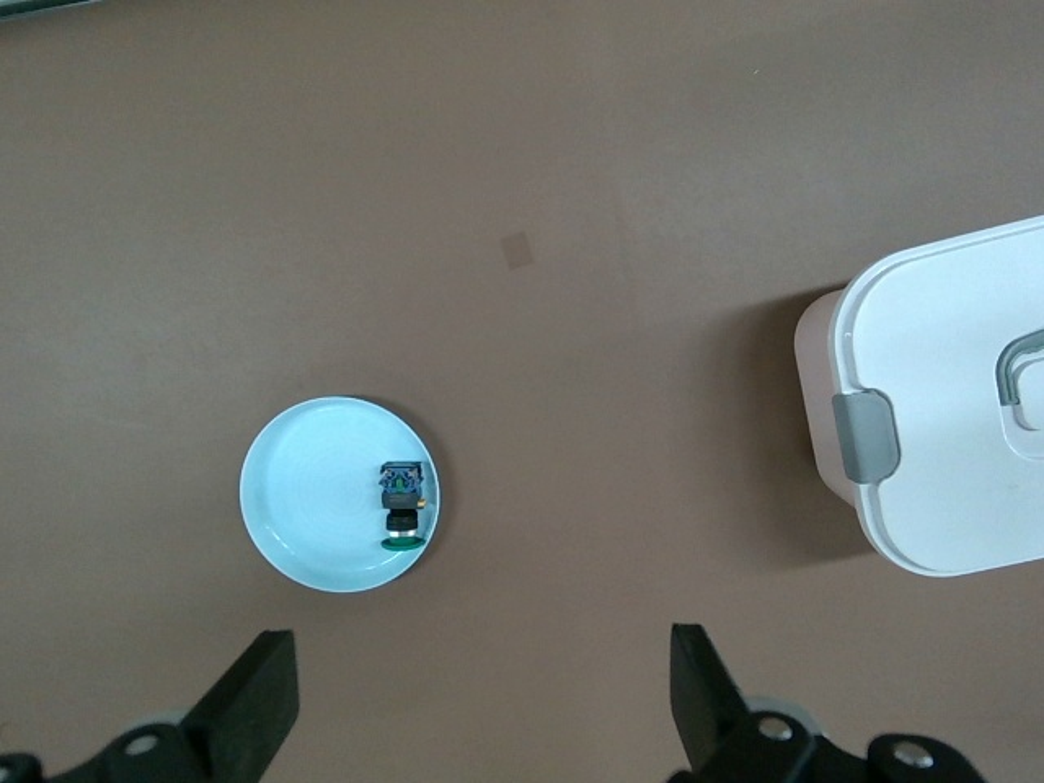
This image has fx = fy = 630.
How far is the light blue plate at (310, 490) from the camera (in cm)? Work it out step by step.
True size ≈ 18.4 cm
Edges: (339, 397), (339, 591)
Size in the image = 591 − 397 = 194 px
Distance from the camera = focal length × true size ÷ size in the image = 630 × 18.4 ÷ 194 = 59.8 cm
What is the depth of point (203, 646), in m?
0.618
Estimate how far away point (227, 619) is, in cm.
61.5
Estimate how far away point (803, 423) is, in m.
0.589
